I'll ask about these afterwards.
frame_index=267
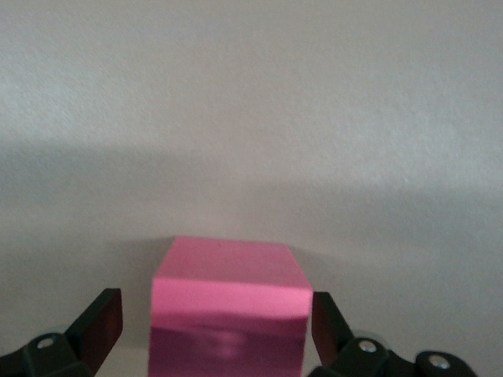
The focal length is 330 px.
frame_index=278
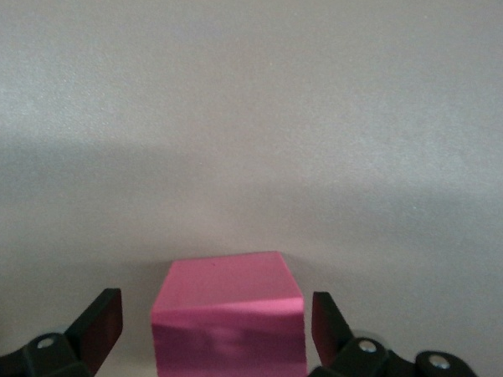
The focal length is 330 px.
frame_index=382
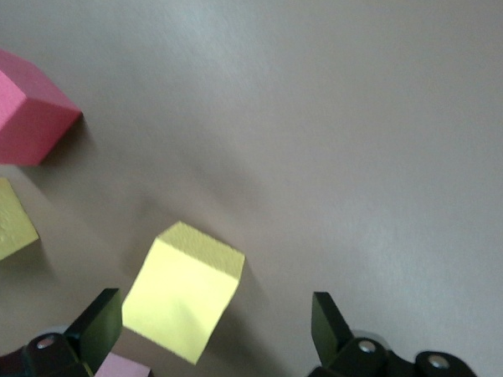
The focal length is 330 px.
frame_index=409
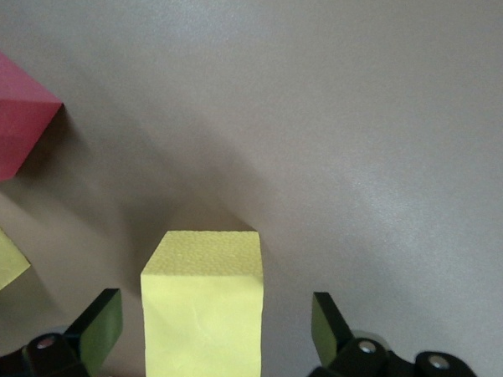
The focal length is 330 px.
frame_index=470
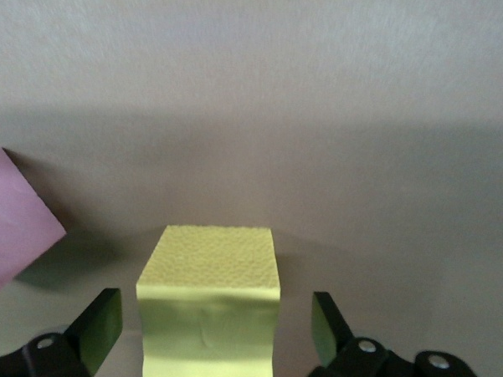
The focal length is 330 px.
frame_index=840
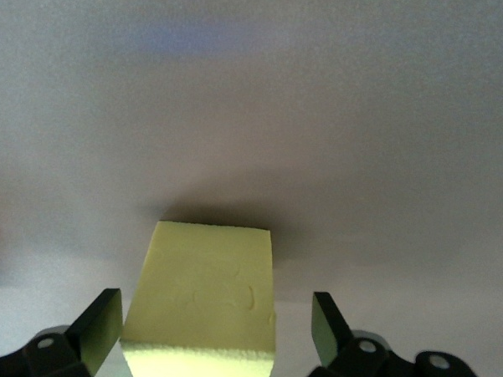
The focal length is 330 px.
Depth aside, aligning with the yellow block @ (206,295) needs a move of 0.3cm to the left and 1.9cm up.
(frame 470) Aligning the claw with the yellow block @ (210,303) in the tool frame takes 0.1cm to the left and 1.7cm up.
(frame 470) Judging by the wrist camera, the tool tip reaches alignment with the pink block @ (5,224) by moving up.
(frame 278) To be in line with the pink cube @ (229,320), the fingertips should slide 0.7cm to the right.
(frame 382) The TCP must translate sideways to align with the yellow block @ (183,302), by 2.4cm to the left.
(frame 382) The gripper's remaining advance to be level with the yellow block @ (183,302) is 4.0cm.
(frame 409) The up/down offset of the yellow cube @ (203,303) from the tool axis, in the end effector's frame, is 1.1cm up.
